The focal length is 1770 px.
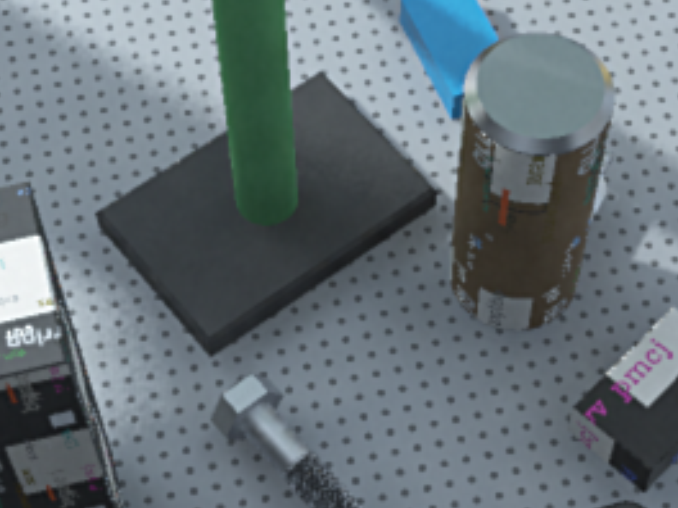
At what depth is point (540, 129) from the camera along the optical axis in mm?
609

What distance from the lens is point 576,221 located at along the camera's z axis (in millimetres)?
657

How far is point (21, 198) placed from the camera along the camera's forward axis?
525mm

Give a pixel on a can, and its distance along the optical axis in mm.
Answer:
[527, 178], 621 mm

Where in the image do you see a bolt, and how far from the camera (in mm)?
[294, 460], 670 mm

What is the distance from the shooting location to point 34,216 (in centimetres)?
52.2

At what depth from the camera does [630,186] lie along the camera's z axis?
757 mm
